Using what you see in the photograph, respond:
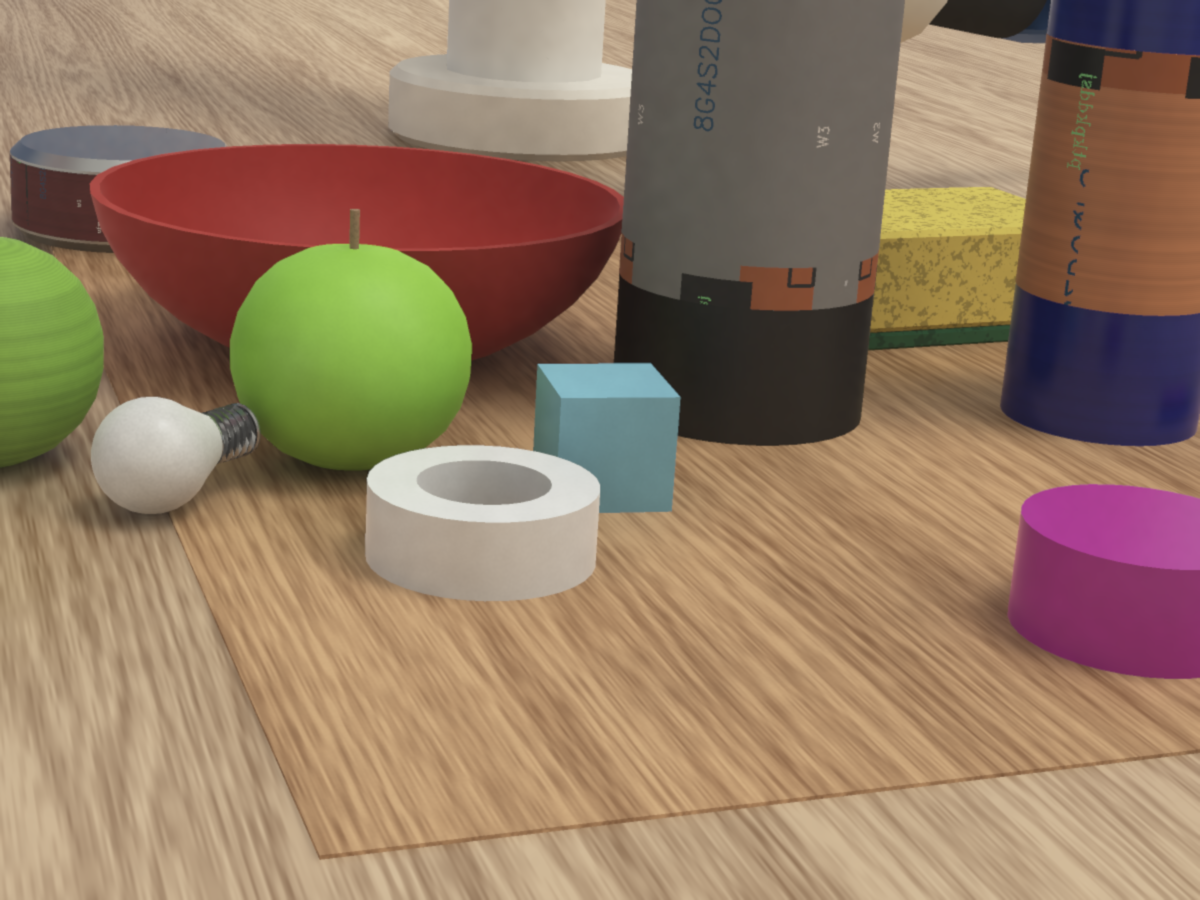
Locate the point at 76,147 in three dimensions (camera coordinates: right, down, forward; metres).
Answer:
(-0.198, -0.114, 0.768)

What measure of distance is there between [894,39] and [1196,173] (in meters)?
0.096

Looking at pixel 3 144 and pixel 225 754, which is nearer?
pixel 225 754

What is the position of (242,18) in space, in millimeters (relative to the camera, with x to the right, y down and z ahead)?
(-262, -316, 1490)

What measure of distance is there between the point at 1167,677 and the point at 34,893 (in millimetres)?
242

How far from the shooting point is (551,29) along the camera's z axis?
3.311ft

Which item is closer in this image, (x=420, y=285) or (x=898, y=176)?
(x=420, y=285)

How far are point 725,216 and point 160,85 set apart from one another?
0.679 m

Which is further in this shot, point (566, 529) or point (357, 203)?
point (357, 203)

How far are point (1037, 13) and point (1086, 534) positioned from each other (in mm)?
505

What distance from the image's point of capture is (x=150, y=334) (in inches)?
25.81

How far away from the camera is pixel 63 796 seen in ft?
1.194

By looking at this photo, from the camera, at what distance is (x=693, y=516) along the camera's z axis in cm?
52.2

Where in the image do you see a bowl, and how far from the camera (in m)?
(391, 216), 0.720 m

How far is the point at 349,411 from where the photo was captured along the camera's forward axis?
511mm

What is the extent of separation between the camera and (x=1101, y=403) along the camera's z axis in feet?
1.968

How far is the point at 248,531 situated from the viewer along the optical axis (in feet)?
1.616

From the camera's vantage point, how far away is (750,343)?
57.2 centimetres
